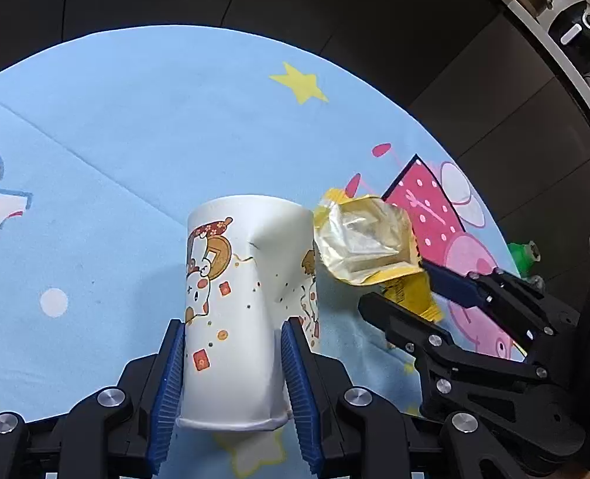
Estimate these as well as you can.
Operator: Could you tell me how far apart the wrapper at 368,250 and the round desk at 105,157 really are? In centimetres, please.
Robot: 15.4 cm
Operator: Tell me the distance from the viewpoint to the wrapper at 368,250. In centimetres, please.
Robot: 19.3 cm
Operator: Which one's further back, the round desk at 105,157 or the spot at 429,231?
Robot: the spot at 429,231
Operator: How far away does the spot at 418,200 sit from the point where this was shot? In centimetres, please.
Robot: 30.1 cm
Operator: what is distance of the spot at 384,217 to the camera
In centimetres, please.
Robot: 20.2 cm
